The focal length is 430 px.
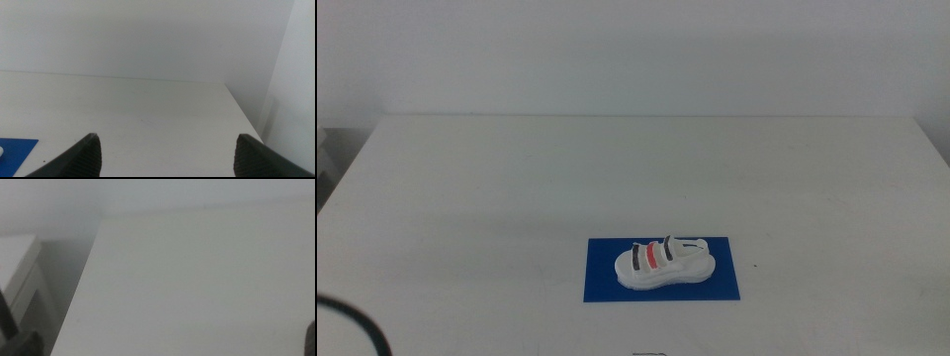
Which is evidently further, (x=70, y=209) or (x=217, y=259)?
(x=70, y=209)

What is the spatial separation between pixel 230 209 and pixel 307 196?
117 millimetres

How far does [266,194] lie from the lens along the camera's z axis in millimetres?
637

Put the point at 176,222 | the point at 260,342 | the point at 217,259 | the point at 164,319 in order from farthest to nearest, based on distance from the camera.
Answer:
1. the point at 176,222
2. the point at 217,259
3. the point at 164,319
4. the point at 260,342

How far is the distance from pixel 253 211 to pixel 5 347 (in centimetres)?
55.4

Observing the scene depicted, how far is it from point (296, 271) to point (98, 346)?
0.239 m

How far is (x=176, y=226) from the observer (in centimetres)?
62.6

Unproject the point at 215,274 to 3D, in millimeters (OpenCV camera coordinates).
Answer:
(70, 8, 520)

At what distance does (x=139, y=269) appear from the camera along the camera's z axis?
0.555 m

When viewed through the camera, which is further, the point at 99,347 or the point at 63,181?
the point at 63,181

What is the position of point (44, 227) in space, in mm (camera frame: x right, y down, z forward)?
(-185, -65, 702)

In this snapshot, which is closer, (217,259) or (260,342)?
(260,342)

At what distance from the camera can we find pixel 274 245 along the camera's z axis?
0.544m

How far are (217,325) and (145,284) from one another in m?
0.117

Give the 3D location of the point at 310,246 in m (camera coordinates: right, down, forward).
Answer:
(0.190, -0.026, 0.528)

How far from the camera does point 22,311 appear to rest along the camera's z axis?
61.0cm

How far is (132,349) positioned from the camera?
1.456ft

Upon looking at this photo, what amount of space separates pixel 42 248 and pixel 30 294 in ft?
0.356

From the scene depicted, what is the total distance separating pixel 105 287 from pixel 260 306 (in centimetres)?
19.2

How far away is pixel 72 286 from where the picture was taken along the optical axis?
0.770m

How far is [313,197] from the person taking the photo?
2.068 ft

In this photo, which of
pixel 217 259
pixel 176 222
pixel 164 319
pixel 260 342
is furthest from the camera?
pixel 176 222

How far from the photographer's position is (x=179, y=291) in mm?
506
